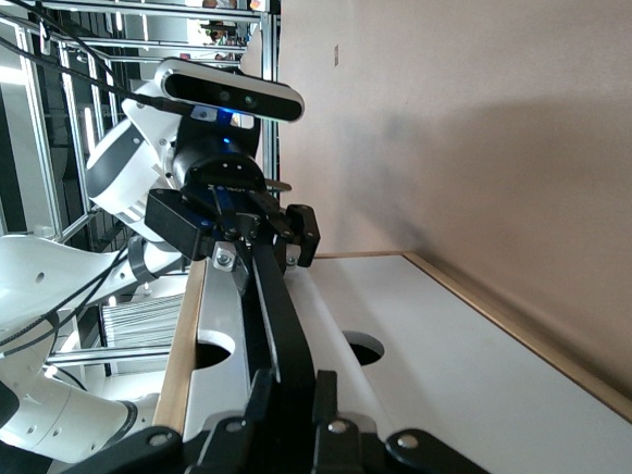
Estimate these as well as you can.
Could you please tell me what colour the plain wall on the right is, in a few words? Beige or light tan
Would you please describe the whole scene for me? A white robot arm with black joints and a small silver-and-black camera stands at the left, with metal framing behind it. Black gripper parts reach up from the bottom edge over a white surface with wooden edges and dark round holes. A plain beige wall with a soft shadow fills the right side.
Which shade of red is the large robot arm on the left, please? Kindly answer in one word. White
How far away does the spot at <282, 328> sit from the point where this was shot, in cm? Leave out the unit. 16.5
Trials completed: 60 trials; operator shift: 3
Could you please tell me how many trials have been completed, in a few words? 60 trials
